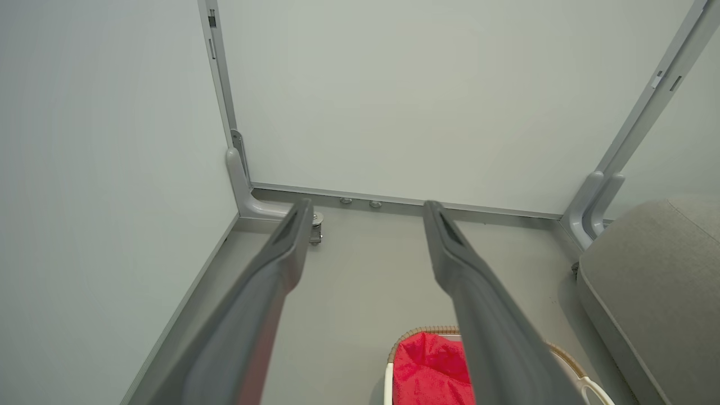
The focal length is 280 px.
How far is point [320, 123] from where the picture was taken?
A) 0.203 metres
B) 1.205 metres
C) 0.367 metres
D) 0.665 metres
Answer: D
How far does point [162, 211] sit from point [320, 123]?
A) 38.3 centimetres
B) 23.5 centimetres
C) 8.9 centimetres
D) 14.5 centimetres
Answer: A
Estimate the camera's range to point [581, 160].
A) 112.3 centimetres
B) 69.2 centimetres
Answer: B
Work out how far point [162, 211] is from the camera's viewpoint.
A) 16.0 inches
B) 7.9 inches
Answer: A
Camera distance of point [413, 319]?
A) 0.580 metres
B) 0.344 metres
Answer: A
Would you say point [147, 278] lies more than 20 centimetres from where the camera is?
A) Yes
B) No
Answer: A
